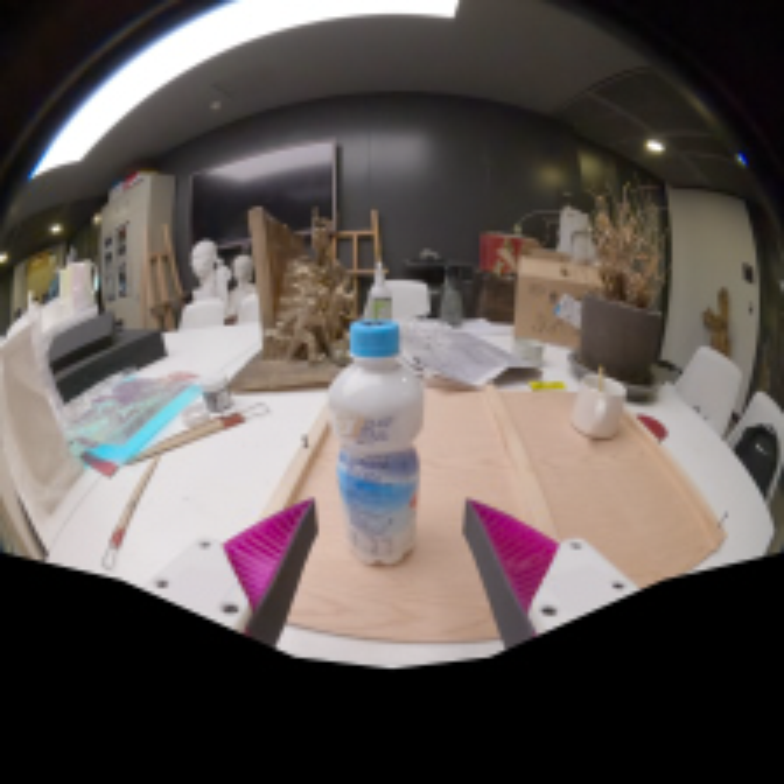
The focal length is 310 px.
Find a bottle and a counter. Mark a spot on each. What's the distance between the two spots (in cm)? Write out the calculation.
Bottle: pixel (376, 449), depth ~ 19.0 cm
Counter: pixel (596, 491), depth ~ 30.5 cm
Offset across the image ~ 28.0 cm
Depth offset = 30.5 - 19.0 = 11.5 cm
Distance = sqrt(offset across the image**2 + depth offset**2) = sqrt(28.0**2 + 11.5**2) = 30.3 cm
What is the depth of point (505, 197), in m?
2.139
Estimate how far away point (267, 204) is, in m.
2.087
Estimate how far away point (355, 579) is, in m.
0.228
